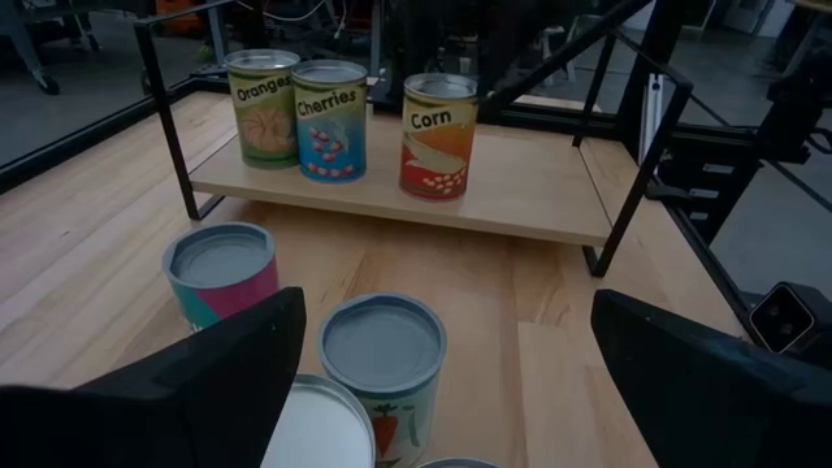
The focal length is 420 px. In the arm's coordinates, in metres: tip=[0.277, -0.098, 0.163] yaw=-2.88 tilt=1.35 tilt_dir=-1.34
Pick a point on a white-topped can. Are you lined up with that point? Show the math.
White-topped can: at (319, 429)
Where the gripper would land, going straight down: below the image
Error right in the image ≈ -0.039 m
Error up in the image ≈ 0.010 m
Image right, in the arm's axes = (cos(yaw), sin(yaw)) = (cos(-2.88), sin(-2.88)) = (-0.966, -0.259)
Image up, in the arm's axes = (-sin(yaw), cos(yaw)) = (0.259, -0.966)
Move = error right · image right + error up · image up = -0.039 · (-0.966, -0.259) + 0.010 · (0.259, -0.966) = (0.040, 0.000) m
Goal = tip + move = (0.277, -0.098) + (0.040, 0.000) = (0.317, -0.098) m
Length of the move = √(0.040² + 0.000²) = 0.040 m
Lined up (within 0.02 m)? 0.040 ≥ 0.02, so no
